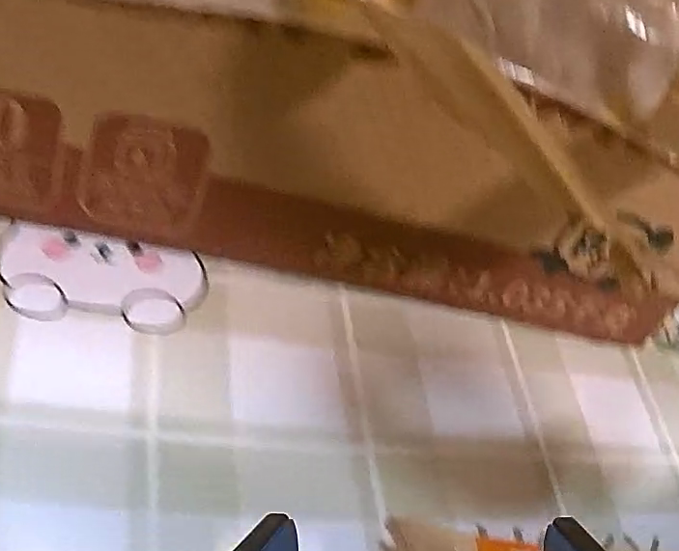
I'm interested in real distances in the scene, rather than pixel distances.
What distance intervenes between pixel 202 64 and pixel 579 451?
168mm

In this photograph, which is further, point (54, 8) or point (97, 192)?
point (97, 192)

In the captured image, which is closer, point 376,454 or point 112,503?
point 112,503

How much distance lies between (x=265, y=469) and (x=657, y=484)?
0.462 feet

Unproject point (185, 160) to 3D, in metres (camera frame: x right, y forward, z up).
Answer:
(-0.040, 0.185, 0.030)

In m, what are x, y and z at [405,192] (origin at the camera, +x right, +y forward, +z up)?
(0.018, 0.197, 0.023)

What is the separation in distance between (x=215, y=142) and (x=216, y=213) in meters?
0.024

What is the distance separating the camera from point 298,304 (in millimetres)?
227

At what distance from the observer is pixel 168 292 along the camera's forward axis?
0.212 m

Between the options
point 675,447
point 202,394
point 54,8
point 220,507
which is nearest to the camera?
point 54,8

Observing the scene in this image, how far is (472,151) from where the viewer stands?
0.614 ft

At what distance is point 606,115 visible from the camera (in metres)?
0.178

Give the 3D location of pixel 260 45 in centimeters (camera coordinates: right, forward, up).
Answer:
(-1.9, 16.2, 5.3)

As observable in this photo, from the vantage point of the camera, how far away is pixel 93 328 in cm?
19.4

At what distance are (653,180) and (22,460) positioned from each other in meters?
0.186

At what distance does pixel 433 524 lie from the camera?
183 mm

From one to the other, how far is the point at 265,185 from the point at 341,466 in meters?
0.078

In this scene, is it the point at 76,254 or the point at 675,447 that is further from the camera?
the point at 675,447

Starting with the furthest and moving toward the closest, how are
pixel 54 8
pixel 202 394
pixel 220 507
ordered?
1. pixel 202 394
2. pixel 220 507
3. pixel 54 8

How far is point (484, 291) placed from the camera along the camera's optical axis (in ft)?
0.751

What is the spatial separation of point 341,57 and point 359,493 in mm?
112

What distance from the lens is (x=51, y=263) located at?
0.204 m

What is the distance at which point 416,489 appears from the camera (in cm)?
19.5
